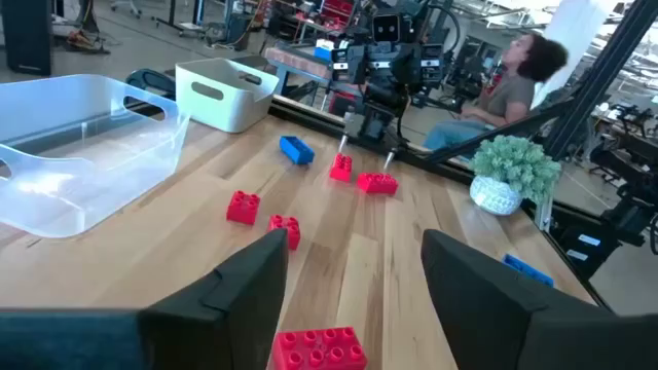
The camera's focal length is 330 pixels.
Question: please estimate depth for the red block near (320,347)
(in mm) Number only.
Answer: 248

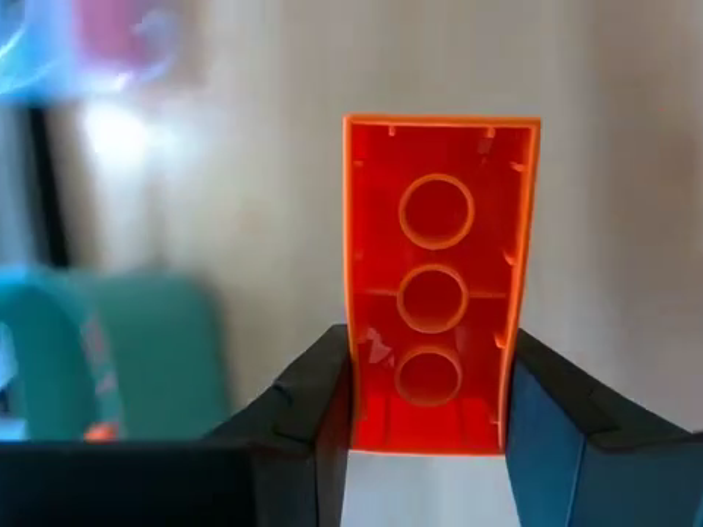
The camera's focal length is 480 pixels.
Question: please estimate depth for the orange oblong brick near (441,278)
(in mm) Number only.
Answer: 86

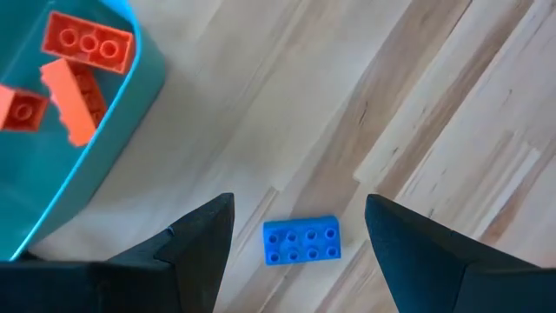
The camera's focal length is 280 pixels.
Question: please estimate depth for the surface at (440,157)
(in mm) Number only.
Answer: 259

